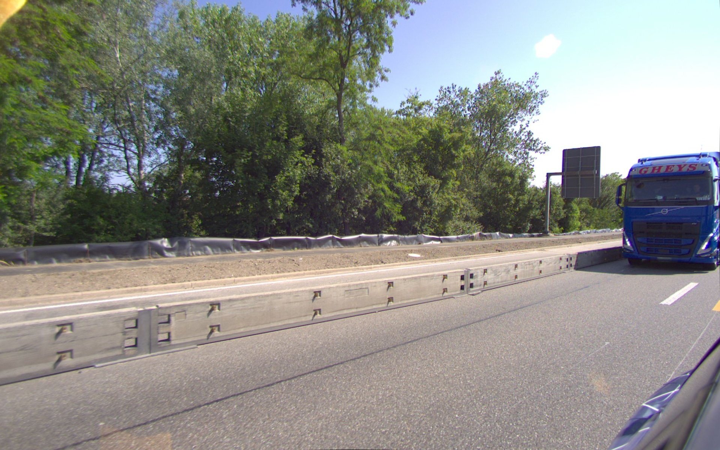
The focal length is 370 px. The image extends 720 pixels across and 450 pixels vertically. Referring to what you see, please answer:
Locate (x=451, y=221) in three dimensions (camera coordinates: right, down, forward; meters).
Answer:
(7.53, 0.08, 29.07)

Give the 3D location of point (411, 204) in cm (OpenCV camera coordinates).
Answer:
(335, -90, 2216)

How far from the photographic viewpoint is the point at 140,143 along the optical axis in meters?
19.0

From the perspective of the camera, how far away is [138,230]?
1368 cm

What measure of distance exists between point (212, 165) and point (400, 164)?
10.7m

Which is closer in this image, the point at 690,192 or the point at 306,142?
the point at 690,192

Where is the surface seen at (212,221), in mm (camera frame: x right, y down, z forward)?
(-6256, 15, 16321)

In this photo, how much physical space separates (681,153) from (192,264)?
16442 millimetres

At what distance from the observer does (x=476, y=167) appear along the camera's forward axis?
37.7 meters

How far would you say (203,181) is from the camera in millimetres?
15940

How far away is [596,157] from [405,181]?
21214mm

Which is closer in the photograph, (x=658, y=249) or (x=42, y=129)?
(x=42, y=129)

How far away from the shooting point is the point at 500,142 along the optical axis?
32510 mm

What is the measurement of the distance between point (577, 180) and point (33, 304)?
37.1 meters

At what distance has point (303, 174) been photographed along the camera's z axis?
55.0ft

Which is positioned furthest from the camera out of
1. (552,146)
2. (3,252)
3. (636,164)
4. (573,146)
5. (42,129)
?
(552,146)

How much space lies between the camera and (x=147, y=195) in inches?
699

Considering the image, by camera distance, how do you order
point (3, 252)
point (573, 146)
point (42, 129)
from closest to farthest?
point (3, 252), point (42, 129), point (573, 146)

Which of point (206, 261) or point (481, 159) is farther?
point (481, 159)

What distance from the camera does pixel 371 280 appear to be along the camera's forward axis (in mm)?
9499

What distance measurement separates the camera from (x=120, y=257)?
1203 cm

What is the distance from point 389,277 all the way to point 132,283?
6119 millimetres

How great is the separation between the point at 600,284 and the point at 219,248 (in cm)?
1218
